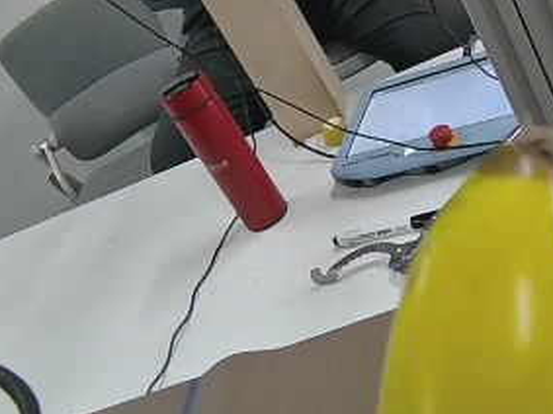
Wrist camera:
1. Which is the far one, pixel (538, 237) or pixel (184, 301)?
pixel (184, 301)
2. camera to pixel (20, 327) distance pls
roughly 136.7 centimeters
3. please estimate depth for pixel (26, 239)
roughly 164.2 centimeters
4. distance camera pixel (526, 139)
roughly 15.0 centimeters
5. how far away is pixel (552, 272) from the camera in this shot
roughly 13.0 centimeters
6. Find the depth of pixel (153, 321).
roughly 118.3 centimeters
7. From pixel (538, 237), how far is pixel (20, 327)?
roughly 130.9 centimeters
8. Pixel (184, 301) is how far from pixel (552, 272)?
roughly 106.4 centimeters
